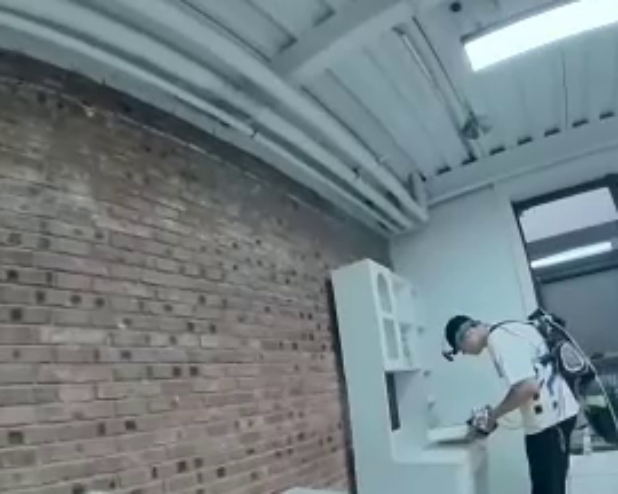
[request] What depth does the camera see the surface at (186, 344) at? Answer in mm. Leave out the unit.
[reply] 1191
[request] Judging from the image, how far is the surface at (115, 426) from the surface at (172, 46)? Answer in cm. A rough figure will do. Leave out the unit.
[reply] 165
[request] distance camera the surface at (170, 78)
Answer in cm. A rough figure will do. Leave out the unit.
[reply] 142
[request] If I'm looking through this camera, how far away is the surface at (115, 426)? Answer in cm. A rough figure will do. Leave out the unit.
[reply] 85
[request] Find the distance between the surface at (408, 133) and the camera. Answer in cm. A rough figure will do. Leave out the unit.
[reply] 261
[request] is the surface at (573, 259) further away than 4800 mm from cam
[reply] Nope.
